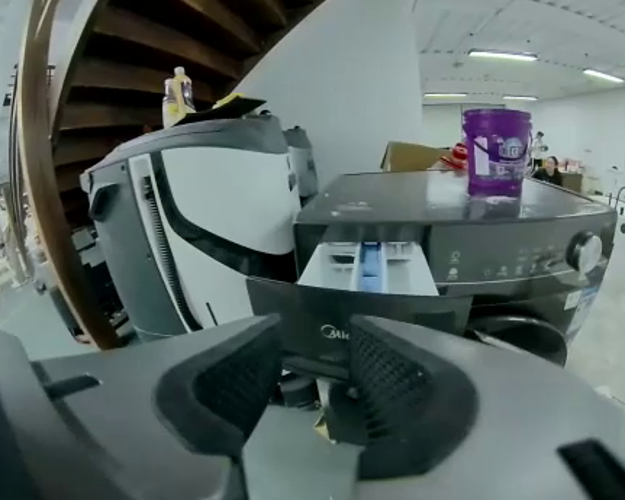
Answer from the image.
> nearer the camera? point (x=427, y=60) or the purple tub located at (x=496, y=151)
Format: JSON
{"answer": "purple tub located at (x=496, y=151)"}
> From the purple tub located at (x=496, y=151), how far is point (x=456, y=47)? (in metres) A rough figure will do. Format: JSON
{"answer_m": 4.1}
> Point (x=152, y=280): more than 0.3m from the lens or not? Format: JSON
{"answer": true}
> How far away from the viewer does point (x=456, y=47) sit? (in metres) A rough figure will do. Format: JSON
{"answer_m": 2.3}
